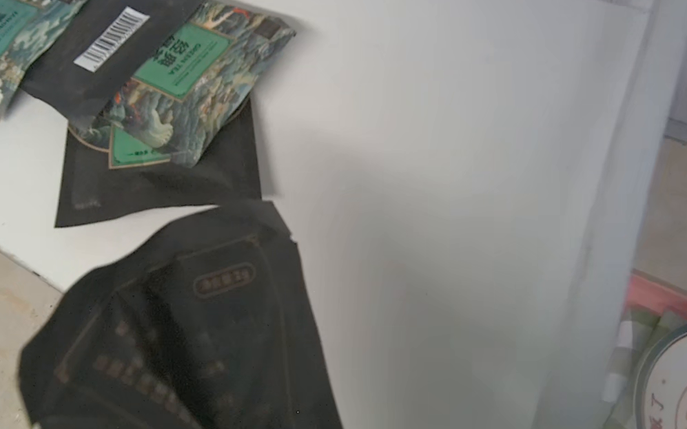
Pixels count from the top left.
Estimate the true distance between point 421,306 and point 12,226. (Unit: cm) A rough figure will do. 15 cm.
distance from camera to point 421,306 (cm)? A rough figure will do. 16 cm.
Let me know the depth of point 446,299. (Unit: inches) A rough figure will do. 6 in.
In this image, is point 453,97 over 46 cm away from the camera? No.
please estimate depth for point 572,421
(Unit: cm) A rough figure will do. 13 cm.
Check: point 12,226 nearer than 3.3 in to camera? No.
